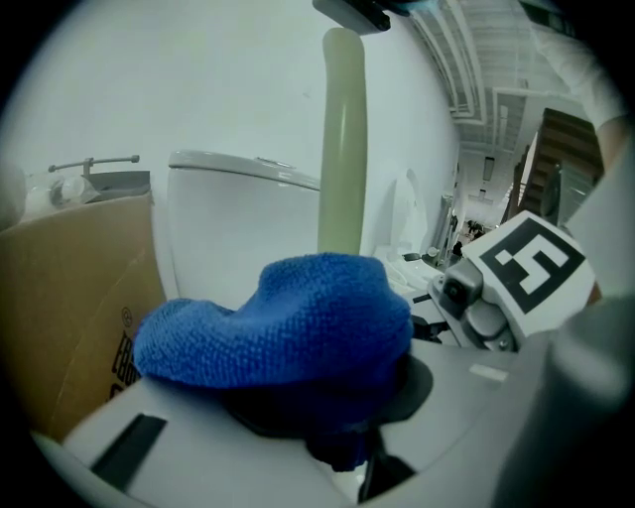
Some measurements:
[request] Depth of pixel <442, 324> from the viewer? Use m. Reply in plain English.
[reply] That's 0.091 m.
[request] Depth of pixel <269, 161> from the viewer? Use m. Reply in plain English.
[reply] That's 0.269 m.
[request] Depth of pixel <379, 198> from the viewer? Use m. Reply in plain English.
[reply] That's 0.817 m.
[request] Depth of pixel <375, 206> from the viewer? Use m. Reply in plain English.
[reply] That's 0.819 m.
